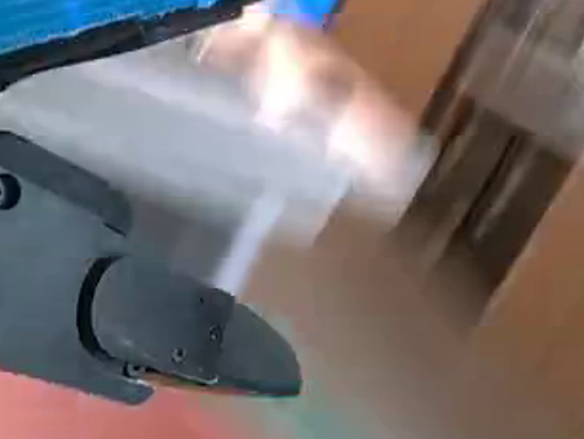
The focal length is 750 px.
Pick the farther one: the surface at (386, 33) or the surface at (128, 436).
the surface at (386, 33)
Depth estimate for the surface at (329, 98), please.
107.7 centimetres
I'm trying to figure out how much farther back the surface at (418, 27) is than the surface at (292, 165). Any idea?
205.4 centimetres
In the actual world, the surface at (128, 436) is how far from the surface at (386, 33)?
295.0 centimetres
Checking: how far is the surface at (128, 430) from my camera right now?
28.2 centimetres
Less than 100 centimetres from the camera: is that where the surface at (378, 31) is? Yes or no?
no
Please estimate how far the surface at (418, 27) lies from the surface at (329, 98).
213.4 centimetres
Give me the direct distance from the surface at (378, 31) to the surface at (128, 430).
294.6 centimetres
